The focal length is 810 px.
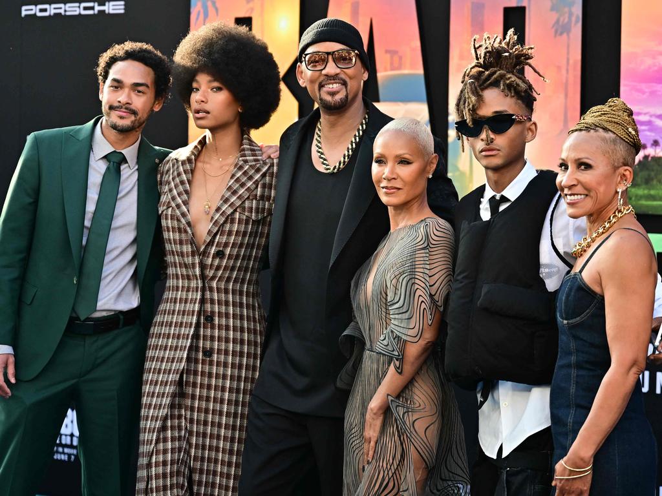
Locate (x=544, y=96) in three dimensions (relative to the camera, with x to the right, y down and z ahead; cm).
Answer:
(118, -84, 452)

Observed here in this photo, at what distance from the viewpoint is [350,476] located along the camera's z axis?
115 inches

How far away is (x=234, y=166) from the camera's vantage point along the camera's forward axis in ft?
12.2

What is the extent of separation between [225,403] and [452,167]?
1983 mm

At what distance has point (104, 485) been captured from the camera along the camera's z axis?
3691mm

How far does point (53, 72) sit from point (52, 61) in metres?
0.08

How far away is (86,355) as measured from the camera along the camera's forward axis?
12.0 ft

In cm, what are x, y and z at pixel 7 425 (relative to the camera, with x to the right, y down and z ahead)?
(-144, 79, 362)

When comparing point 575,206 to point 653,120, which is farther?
point 653,120

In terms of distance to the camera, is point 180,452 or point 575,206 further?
point 180,452

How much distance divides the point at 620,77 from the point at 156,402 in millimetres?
2918

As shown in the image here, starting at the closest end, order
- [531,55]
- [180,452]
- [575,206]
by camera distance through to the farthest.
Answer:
1. [575,206]
2. [531,55]
3. [180,452]

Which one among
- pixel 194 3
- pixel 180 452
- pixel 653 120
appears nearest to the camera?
pixel 180 452

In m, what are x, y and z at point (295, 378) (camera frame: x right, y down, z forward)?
(-0.15, 0.53, 3.29)

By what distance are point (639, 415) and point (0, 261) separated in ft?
9.04

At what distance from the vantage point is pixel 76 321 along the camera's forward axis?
368 centimetres

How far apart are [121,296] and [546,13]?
2.75 metres

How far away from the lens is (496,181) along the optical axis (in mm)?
2854

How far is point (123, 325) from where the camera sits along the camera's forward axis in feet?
12.3

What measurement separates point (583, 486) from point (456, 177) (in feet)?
8.56

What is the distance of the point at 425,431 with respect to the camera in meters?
2.78

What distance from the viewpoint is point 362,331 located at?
3000 mm

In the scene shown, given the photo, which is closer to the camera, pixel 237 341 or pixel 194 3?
pixel 237 341
